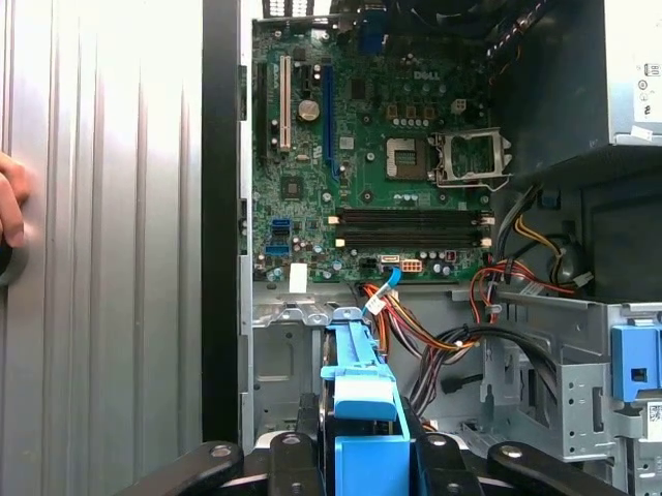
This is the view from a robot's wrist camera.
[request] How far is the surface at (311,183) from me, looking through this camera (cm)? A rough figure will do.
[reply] About 38 cm.
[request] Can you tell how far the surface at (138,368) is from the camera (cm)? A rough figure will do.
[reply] About 38 cm.
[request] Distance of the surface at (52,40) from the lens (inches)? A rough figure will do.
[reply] About 15 in.
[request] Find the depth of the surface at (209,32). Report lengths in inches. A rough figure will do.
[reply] About 9 in.
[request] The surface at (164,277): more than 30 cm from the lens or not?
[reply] Yes.
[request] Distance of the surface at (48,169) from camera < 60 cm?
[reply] Yes.
